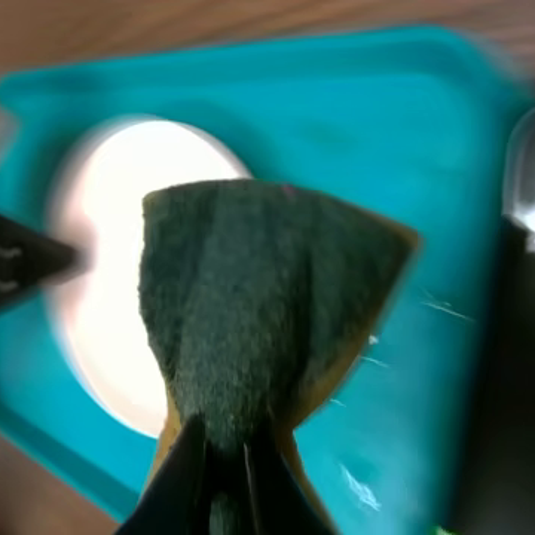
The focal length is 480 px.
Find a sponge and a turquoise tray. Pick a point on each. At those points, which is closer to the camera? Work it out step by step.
Sponge: pixel (272, 262), depth ≈ 9.4 cm
Turquoise tray: pixel (367, 116), depth ≈ 21.6 cm
Comparison: 9.4 < 21.6
Answer: sponge
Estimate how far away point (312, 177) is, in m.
0.235
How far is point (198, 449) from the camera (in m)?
0.077
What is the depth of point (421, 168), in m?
0.204
